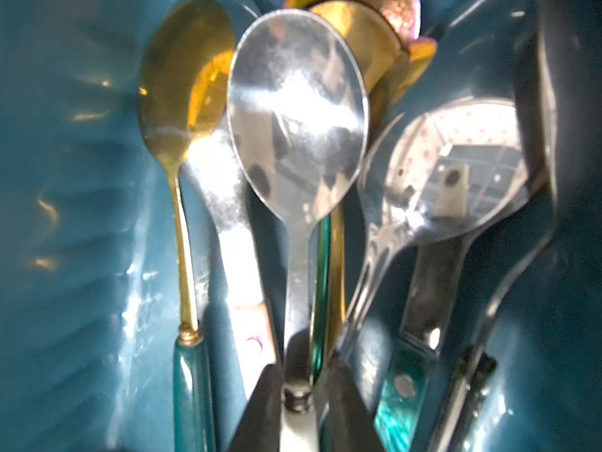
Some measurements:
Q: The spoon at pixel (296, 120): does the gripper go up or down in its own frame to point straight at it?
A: up
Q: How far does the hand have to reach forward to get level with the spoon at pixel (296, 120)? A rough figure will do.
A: approx. 2 centimeters
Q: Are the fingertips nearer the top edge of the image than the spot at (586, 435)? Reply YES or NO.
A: YES
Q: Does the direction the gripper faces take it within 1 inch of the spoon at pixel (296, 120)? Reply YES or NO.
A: NO
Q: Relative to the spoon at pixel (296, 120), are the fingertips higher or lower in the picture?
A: lower
